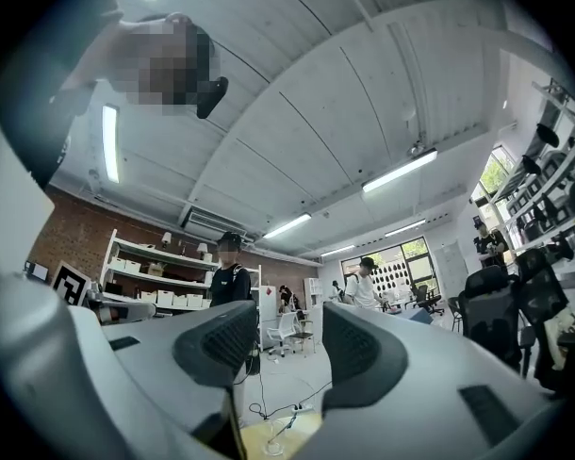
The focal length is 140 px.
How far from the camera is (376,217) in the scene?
11.706 feet

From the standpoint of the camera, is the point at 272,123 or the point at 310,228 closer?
the point at 272,123

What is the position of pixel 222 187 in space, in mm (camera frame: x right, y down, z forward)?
(-1151, -766, 2367)

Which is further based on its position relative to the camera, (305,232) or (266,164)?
(305,232)

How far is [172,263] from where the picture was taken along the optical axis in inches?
102.63

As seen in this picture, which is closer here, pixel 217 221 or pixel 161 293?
pixel 161 293

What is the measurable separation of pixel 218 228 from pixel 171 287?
1687 millimetres

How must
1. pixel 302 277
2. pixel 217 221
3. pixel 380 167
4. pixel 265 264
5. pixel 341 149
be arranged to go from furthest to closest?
pixel 302 277, pixel 265 264, pixel 217 221, pixel 380 167, pixel 341 149

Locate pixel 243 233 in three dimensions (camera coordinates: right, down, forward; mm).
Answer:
(-1089, 81, 3455)

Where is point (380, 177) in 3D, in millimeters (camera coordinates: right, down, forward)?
(1348, -765, 1790)

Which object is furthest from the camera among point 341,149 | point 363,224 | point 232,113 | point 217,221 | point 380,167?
point 363,224

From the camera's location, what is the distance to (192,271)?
9.477 feet

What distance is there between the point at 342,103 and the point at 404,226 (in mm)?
3844

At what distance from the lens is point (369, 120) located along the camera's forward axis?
139.1cm

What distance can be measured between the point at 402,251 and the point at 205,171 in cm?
662.4

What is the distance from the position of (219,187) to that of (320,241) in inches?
145.86

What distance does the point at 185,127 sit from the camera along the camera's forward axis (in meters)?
1.34

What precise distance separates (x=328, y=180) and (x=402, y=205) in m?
2.34

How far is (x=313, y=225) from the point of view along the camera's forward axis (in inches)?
151.41

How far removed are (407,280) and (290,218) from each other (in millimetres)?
5096

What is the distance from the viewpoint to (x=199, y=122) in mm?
1327

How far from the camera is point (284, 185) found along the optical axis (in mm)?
2449

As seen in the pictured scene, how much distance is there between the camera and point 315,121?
146.6cm
